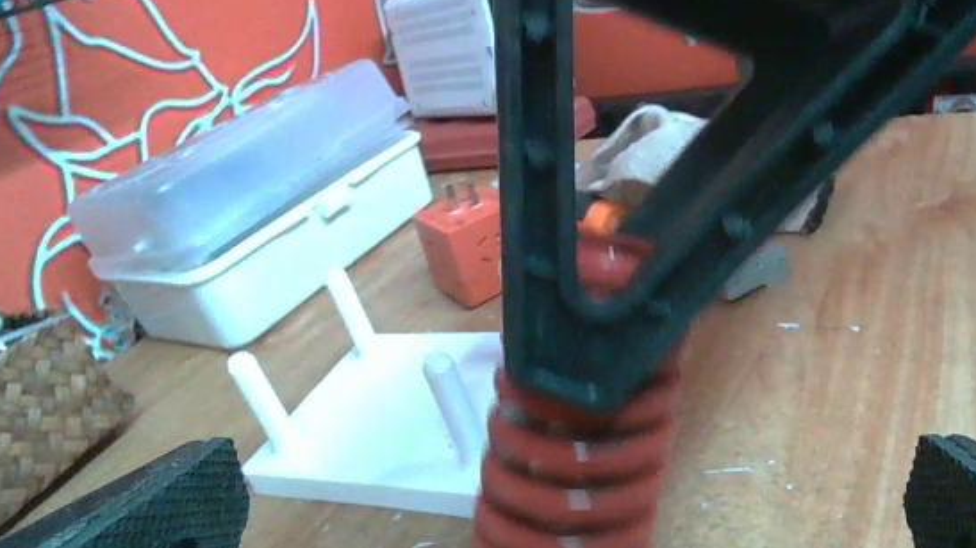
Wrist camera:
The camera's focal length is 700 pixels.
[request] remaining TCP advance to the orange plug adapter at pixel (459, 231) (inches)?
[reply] 13.5 inches
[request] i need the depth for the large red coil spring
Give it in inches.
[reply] 3.8 inches
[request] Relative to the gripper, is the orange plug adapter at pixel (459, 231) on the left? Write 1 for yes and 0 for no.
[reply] 1
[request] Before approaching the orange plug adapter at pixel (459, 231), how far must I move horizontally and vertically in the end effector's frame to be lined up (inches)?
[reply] 3.0 inches to the left, then 5.1 inches down
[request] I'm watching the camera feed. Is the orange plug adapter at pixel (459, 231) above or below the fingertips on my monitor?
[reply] above
